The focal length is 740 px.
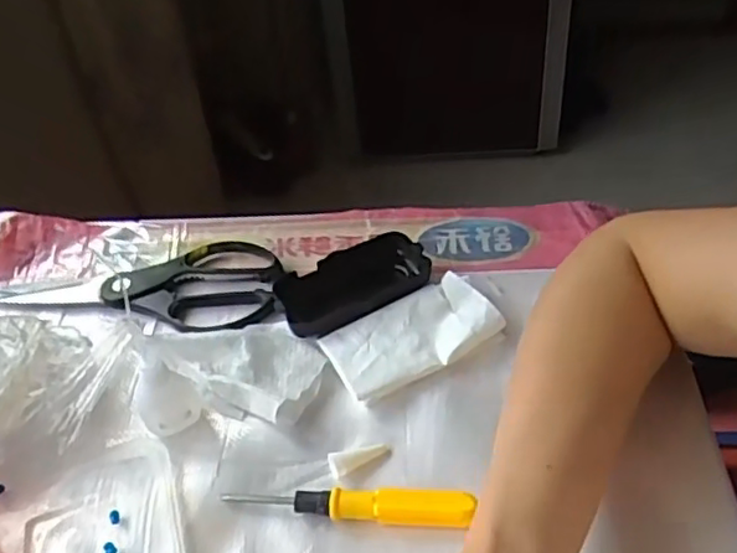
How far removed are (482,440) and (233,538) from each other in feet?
0.51

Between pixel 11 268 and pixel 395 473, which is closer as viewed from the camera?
pixel 395 473

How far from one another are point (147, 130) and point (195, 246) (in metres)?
1.34

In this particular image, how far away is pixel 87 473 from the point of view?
1.491 feet

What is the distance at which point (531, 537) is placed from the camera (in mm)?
320

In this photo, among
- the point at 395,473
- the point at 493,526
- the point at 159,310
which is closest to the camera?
the point at 493,526

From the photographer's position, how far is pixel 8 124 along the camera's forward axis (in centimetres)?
170.1

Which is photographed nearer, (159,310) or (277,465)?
(277,465)

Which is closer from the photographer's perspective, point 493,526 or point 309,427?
point 493,526

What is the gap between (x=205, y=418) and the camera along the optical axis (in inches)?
19.10

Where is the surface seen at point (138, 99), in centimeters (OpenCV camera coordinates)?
(-53.5, -41.1, 171.6)

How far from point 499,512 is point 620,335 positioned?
12.9 centimetres

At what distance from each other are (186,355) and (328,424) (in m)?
0.11

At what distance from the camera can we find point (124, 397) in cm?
50.0

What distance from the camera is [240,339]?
1.611 ft

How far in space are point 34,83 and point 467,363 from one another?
56.93 inches

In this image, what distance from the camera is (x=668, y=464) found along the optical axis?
0.41m

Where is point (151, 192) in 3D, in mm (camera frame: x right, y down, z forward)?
(-593, -230, 2022)

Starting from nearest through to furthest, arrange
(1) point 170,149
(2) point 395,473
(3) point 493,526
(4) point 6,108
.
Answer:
(3) point 493,526 → (2) point 395,473 → (4) point 6,108 → (1) point 170,149

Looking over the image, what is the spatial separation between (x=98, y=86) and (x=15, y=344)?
4.423 ft

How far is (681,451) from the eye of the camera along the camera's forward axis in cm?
41.7

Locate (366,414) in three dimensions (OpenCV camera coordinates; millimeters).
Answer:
(-1, 88, 467)

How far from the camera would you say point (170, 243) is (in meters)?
0.59
